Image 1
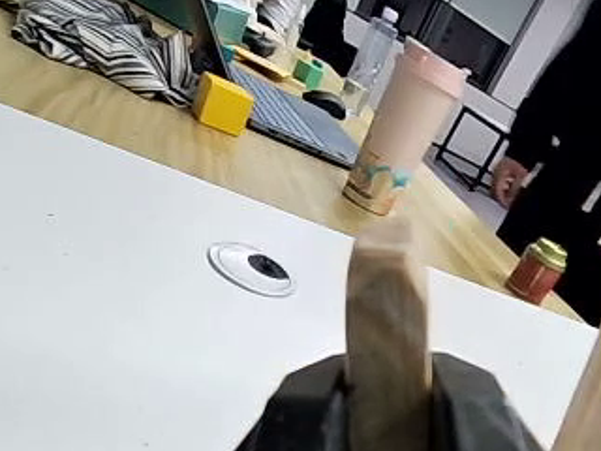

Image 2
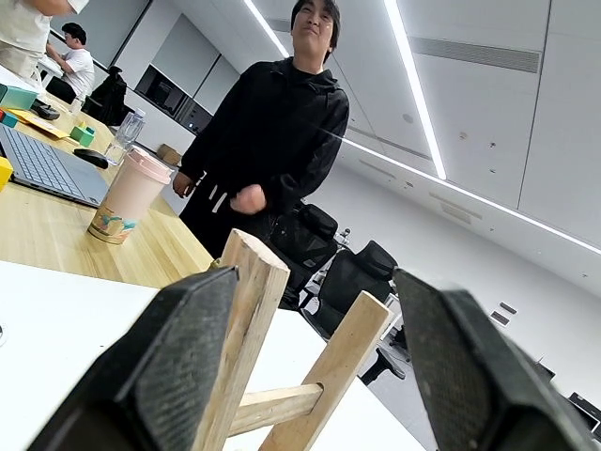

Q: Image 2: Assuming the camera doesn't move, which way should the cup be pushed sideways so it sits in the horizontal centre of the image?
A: right
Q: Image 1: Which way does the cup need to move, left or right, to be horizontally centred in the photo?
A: left
